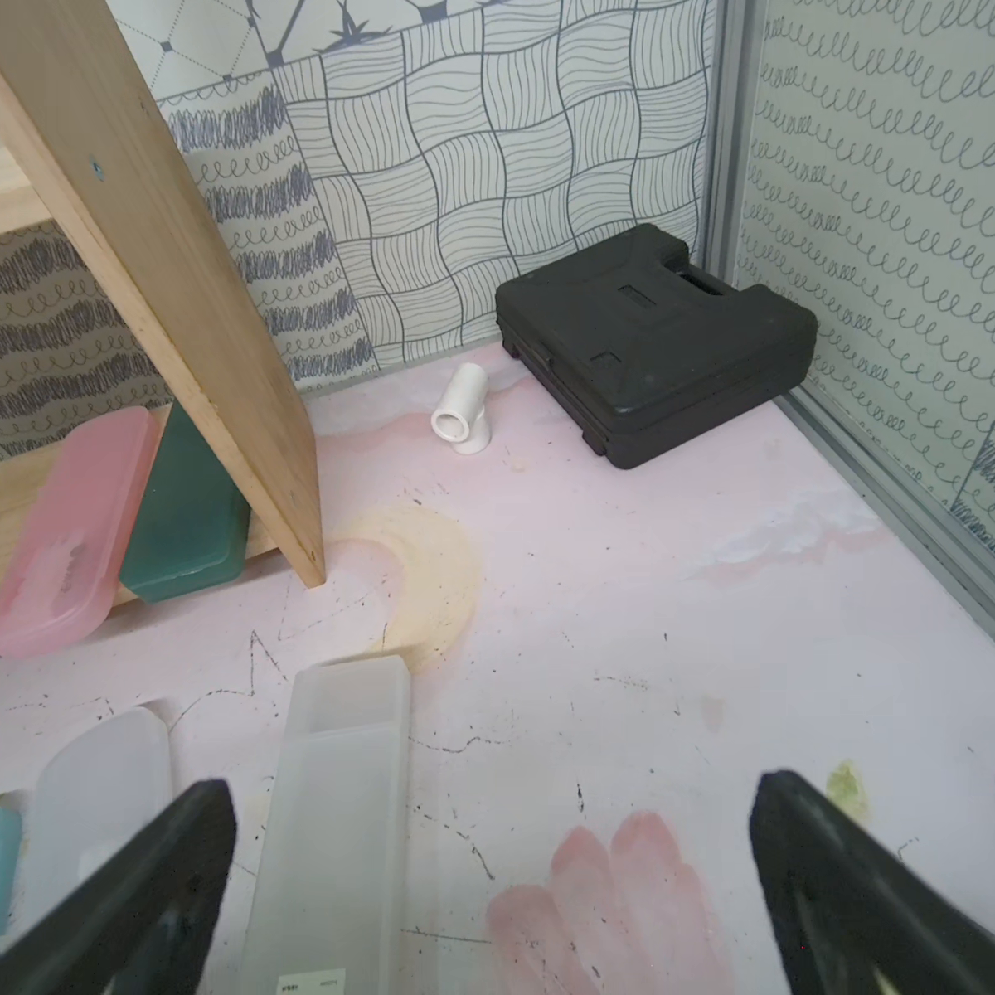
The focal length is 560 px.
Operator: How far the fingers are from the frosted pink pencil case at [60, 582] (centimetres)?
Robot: Around 38.7 cm.
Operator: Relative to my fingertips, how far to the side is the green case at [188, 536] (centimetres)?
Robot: Left by 19.6 cm.
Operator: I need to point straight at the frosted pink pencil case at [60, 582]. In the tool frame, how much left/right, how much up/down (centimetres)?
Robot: Left by 28.0 cm, then down by 12.7 cm.
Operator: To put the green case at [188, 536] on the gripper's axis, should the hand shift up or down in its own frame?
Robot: Down.
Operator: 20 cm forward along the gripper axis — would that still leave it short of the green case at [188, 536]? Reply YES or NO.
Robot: YES.
